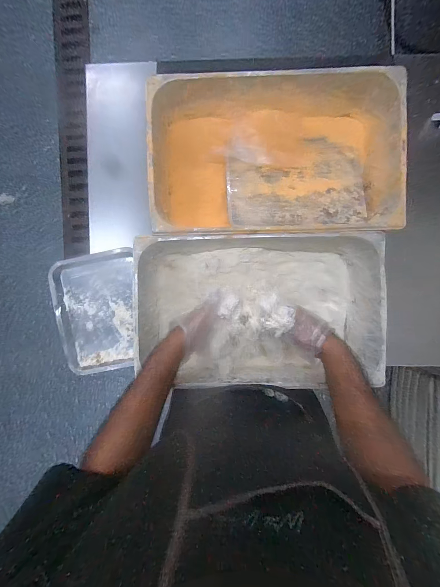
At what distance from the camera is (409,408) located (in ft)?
4.332

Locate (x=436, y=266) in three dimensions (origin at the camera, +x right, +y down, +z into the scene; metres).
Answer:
(0.924, -0.113, 1.078)

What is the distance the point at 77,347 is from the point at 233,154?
0.642 meters

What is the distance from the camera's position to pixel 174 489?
403 millimetres

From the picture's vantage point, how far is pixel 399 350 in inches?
53.34

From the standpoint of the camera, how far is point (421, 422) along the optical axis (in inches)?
49.62

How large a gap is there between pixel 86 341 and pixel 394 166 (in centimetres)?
84.5

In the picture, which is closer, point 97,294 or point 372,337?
point 372,337

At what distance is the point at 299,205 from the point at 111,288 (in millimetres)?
520

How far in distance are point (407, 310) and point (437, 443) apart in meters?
0.638

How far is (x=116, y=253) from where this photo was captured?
0.661 meters

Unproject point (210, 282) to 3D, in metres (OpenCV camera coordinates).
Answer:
(-0.024, -0.028, 0.630)

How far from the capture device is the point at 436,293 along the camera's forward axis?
1115 mm

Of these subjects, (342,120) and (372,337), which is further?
(342,120)

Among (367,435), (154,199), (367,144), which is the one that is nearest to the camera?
(367,435)

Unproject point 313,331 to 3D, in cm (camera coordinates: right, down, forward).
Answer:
(17.3, 7.0, 46.6)

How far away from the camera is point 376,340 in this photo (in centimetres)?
53.3

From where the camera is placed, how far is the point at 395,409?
137.7cm

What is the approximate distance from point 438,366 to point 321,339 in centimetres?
111.8

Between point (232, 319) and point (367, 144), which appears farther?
point (367, 144)

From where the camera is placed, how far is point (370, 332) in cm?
55.3

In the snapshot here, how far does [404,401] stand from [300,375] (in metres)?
1.183

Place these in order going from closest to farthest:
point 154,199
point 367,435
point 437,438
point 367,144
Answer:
point 367,435, point 154,199, point 367,144, point 437,438
